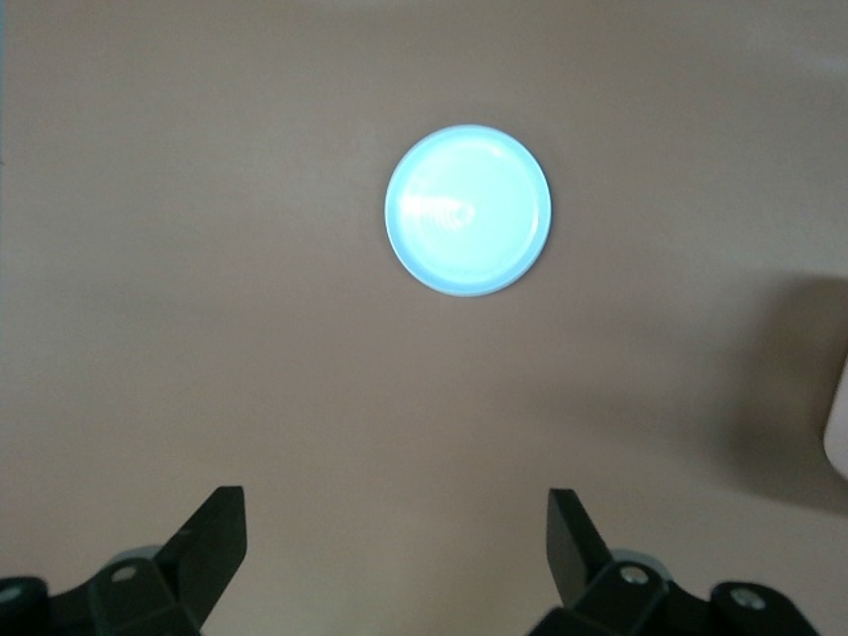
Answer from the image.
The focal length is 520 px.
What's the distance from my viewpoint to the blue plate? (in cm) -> ~58.6 cm
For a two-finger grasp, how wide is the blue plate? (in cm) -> ~18.8 cm
